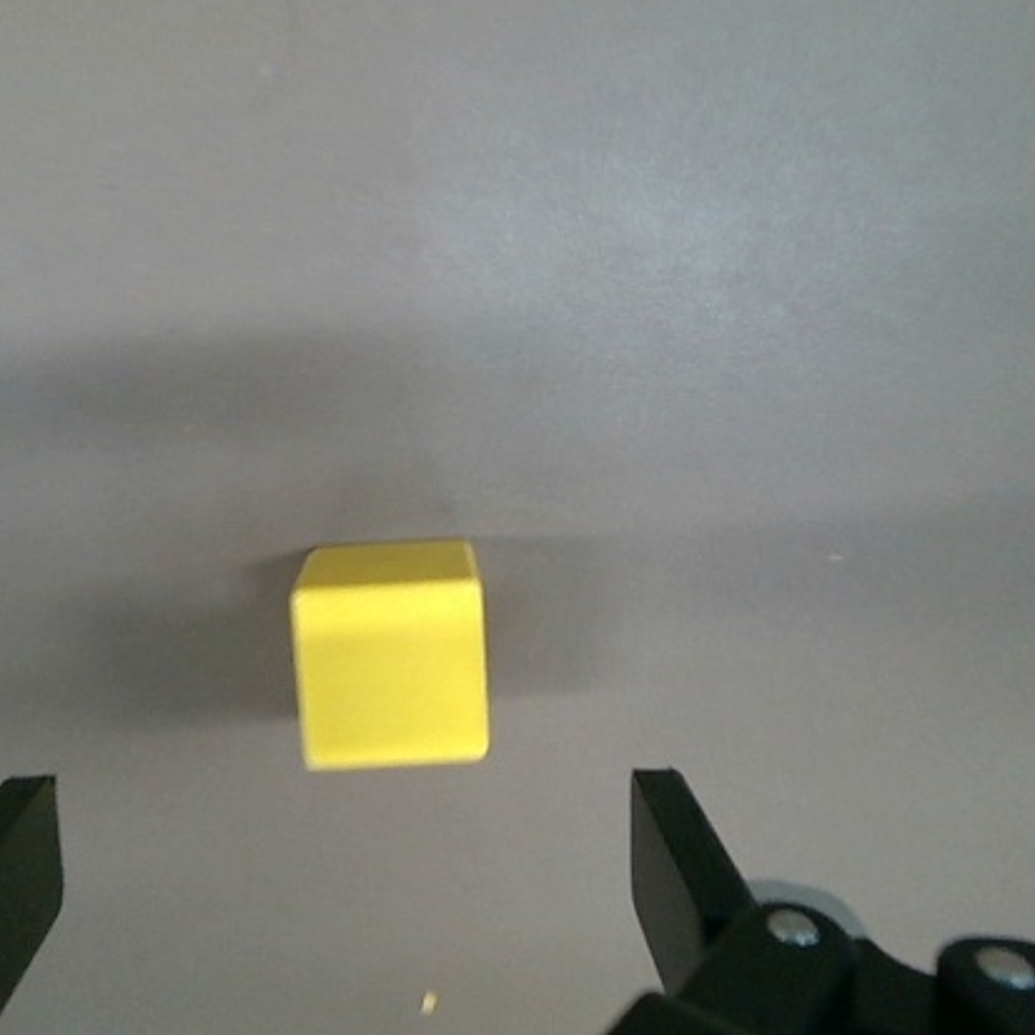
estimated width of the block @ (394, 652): 5.0 centimetres
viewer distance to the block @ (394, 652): 25.3 centimetres
